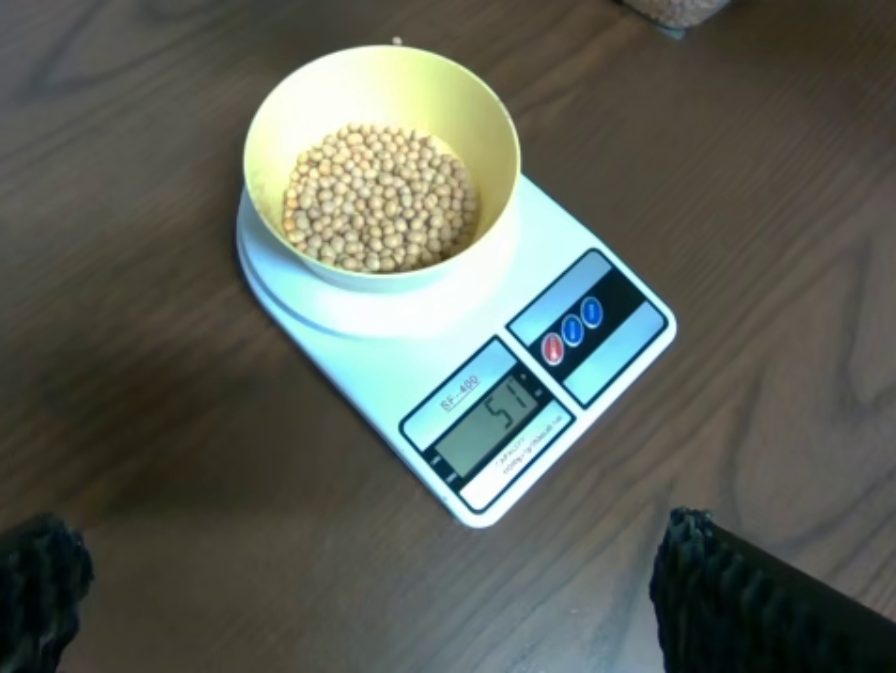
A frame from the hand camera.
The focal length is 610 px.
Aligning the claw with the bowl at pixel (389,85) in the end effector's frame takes 0.7 cm right and 5.3 cm up.
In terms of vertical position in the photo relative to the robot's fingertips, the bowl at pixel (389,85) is further up.
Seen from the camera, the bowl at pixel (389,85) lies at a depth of 29.6 cm.
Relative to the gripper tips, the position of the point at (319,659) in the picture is lower.
